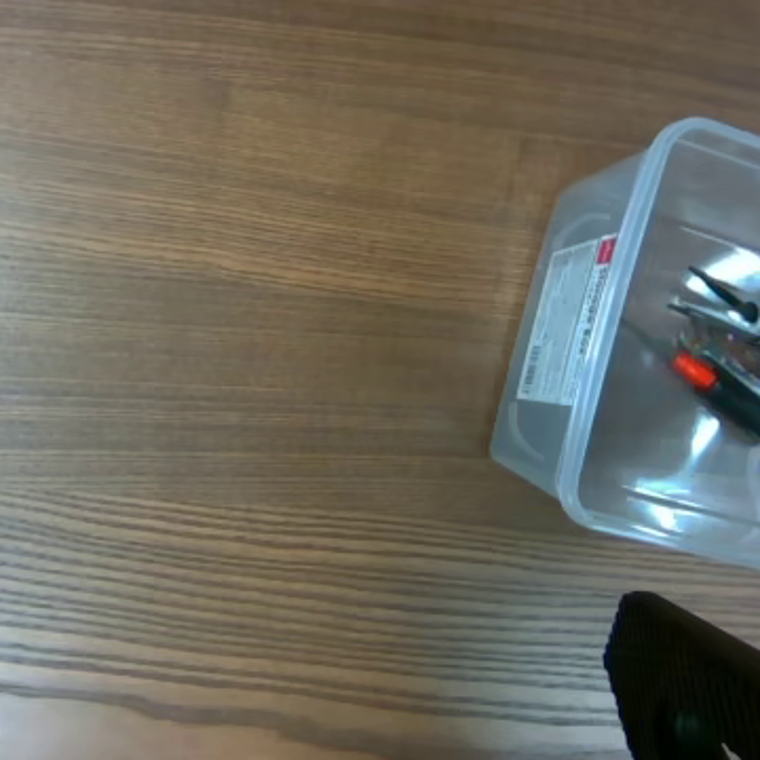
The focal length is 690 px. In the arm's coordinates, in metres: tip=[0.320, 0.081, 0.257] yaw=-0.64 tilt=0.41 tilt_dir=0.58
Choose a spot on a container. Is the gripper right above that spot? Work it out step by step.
Container: at (727, 203)
Going straight down, the gripper lands at: (211, 409)
Gap right in the picture ≈ 0.284 m
Gap up in the picture ≈ 0.116 m
Picture right, in the arm's axes = (cos(yaw), sin(yaw)) = (cos(-0.64), sin(-0.64)) = (0.802, -0.597)
Picture up, in the arm's axes = (-sin(yaw), cos(yaw)) = (0.597, 0.802)
Move = gap right × picture right + gap up × picture up = 0.284 × (0.802, -0.597) + 0.116 × (0.597, 0.802) = (0.297, -0.077) m
New position = tip + move = (0.320, 0.081) + (0.297, -0.077) = (0.617, 0.004) m
Distance to move = √(0.297² + (-0.077)²) = 0.307 m
Lined up (within 0.02 m)? 0.307 ≥ 0.02, so no
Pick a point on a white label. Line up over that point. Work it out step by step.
White label: at (581, 262)
Going straight down, the gripper lands at: (211, 409)
Gap right in the picture ≈ 0.173 m
Gap up in the picture ≈ 0.075 m
Picture right, in the arm's axes = (cos(yaw), sin(yaw)) = (cos(-0.64), sin(-0.64)) = (0.802, -0.597)
Picture up, in the arm's axes = (-sin(yaw), cos(yaw)) = (0.597, 0.802)
Move = gap right × picture right + gap up × picture up = 0.173 × (0.802, -0.597) + 0.075 × (0.597, 0.802) = (0.184, -0.043) m
New position = tip + move = (0.320, 0.081) + (0.184, -0.043) = (0.504, 0.038) m
Distance to move = √(0.184² + (-0.043)²) = 0.189 m
Lined up before moving (within 0.02 m)? 0.189 ≥ 0.02, so no
